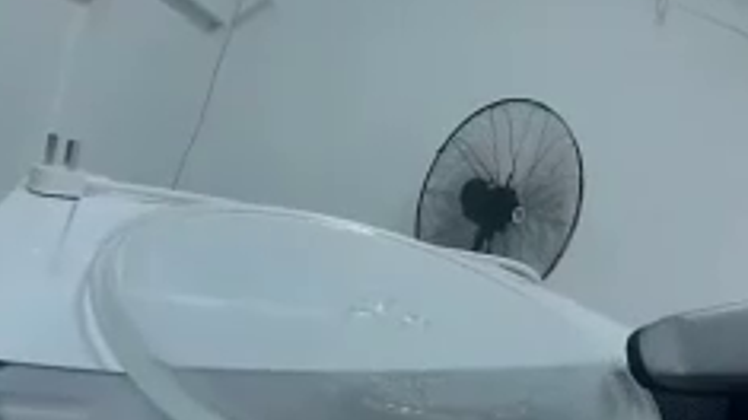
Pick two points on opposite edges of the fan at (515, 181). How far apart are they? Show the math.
True size ≈ 53.0 cm
Opposite edges: (438, 158), (581, 201)
Apparent size = √((581 − 438)² + (201 − 158)²) = 149 px
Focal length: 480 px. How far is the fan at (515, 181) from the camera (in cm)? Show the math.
Depth = focal length × true size / apparent size = 480 × 53.0 / 149 = 170.7 cm
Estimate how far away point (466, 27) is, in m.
1.85
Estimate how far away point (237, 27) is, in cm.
187.4
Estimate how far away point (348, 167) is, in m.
1.89
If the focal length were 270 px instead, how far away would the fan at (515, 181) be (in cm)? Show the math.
Depth = focal length × true size / apparent size = 270 × 53.0 / 149 = 96.0 cm
